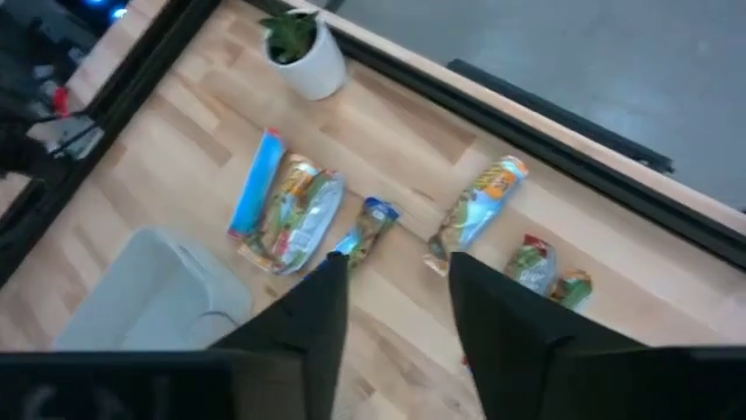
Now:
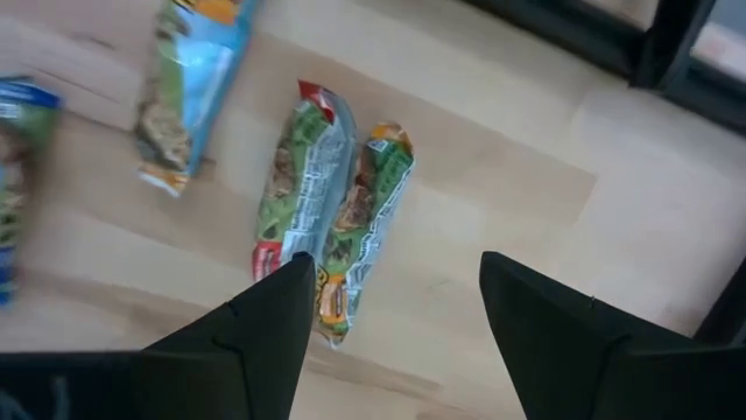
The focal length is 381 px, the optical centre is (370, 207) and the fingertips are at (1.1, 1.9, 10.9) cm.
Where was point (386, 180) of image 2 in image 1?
[571, 298]
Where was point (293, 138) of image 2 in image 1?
[518, 261]
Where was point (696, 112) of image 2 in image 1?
out of view
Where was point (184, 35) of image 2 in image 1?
[473, 200]
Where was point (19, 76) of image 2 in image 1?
[386, 202]
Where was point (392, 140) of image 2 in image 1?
[579, 278]
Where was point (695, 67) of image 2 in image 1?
out of view
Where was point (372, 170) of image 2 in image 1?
[563, 292]
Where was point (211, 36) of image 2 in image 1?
[485, 203]
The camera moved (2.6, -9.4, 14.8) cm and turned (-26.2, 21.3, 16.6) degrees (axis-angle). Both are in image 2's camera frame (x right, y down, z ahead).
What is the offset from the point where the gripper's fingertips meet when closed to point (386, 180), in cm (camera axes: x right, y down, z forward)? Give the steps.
Same point in image 1: (571, 298)
Lens distortion: small
Without the rotation = (571, 298) rotated by (26.2, -21.3, -16.6) degrees = (407, 84)
Disparity in y = 84 - 180 = -96 px
Pixels from centre = 84 - 207 = -123 px
Depth = (focal length * move down - pixels from centre * move ahead) / disparity = (381 * (-9.4) - (-123) * 14.8) / (-96) = (-3581.4 - (-1820.4)) / (-96) = -1761 / (-96) = 18.3 cm
Right of the camera = (x - centre x) * depth / focal length = (386 - 370) * 18.3 / 381 = 0.8 cm
Down from the camera = (y - centre y) * depth / focal length = (180 - 207) * 18.3 / 381 = -1.3 cm
Offset = (right, down, depth) - fingertips = (0.8, -1.3, 18.3) - (1.1, 1.9, 10.9) = (-0.3, -3.2, 7.4) cm
Would the fingertips close on that exact spot? no
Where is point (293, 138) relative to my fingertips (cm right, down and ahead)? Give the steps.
Same point in image 1: (518, 261)
Lens distortion: small
Without the rotation = (518, 261) rotated by (26.2, -21.3, -16.6) degrees = (356, 61)
Disparity in y = 61 - 138 = -77 px
Pixels from centre = 61 - 207 = -146 px
Depth = (focal length * move down - pixels from centre * move ahead) / disparity = (381 * (-9.4) - (-146) * 14.8) / (-77) = (-3581.4 - (-2160.8)) / (-77) = -1420.6 / (-77) = 18.4 cm
Right of the camera = (x - centre x) * depth / focal length = (293 - 370) * 18.4 / 381 = -3.7 cm
Down from the camera = (y - centre y) * depth / focal length = (138 - 207) * 18.4 / 381 = -3.3 cm
Offset = (right, down, depth) - fingertips = (-3.7, -3.3, 18.4) - (1.1, 1.9, 10.9) = (-4.8, -5.2, 7.5) cm
Would the fingertips close on that exact spot? no
